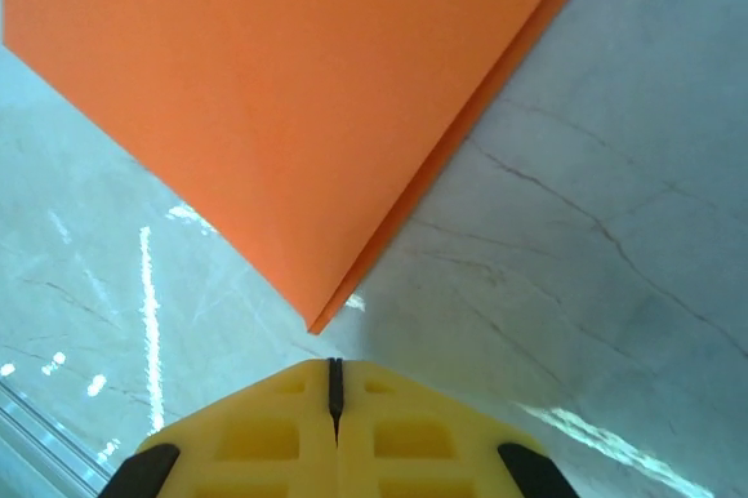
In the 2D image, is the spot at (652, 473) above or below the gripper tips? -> below
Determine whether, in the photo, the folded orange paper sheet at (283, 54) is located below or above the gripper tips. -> above
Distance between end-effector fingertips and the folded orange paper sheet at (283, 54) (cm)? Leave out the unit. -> 6.0
